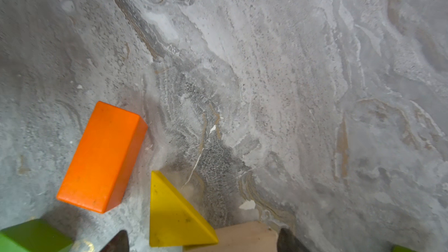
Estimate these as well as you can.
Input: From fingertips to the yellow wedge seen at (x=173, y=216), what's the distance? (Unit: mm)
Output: About 25 mm.
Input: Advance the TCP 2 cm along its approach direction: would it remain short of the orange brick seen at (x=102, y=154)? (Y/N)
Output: Y
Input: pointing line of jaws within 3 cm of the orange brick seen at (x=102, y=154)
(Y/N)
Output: N
